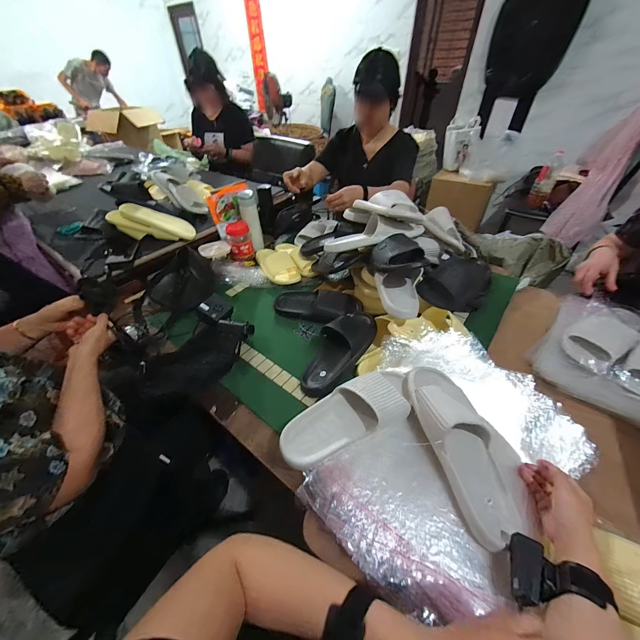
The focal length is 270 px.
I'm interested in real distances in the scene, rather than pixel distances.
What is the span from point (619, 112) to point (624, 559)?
200.1 centimetres

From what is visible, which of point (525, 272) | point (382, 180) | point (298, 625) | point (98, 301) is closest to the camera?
point (298, 625)

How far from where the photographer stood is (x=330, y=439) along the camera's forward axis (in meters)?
0.48

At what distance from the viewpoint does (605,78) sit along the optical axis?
1353 mm

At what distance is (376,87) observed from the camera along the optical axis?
97.8 cm

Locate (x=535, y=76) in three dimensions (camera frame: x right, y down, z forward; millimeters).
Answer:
(1237, -1397, 1543)

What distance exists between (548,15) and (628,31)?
0.38 metres

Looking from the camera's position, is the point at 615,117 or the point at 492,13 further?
the point at 492,13

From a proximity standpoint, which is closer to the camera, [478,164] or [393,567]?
[393,567]

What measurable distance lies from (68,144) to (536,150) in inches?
106.10

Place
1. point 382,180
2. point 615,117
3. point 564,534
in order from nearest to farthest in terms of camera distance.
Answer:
point 564,534 → point 382,180 → point 615,117

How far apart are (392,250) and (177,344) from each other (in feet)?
1.99

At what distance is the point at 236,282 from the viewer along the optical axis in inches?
36.60

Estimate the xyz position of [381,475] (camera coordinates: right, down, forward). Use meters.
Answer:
(0.102, 0.260, 0.450)

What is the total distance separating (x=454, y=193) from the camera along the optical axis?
1.88 metres

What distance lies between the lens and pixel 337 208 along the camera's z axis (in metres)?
0.94

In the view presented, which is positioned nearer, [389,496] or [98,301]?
[389,496]

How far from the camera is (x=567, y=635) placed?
0.27 metres

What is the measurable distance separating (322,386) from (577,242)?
183.7 centimetres

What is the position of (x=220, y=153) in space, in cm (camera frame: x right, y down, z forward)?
(-59.8, -100.1, 162.2)

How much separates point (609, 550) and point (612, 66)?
2.11 meters

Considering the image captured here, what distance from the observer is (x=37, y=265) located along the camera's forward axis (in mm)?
1025

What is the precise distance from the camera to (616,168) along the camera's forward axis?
1.36m
